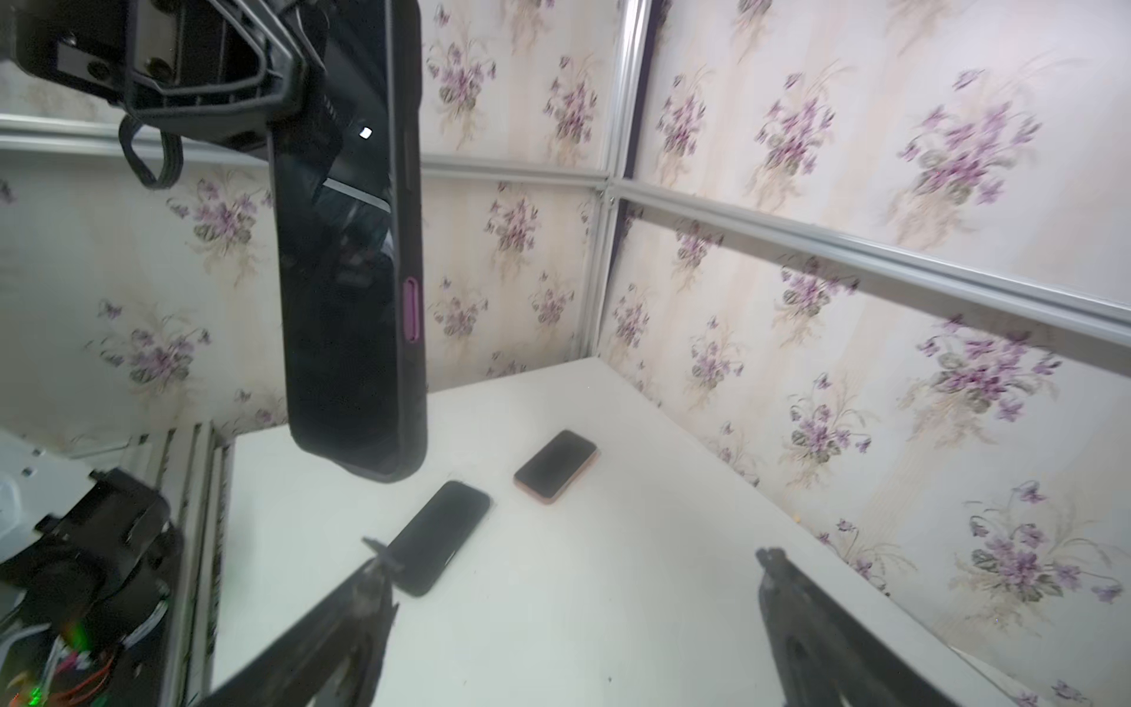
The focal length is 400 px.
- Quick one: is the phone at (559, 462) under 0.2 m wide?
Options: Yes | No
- Yes
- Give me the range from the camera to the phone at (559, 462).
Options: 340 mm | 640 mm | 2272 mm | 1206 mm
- 640 mm
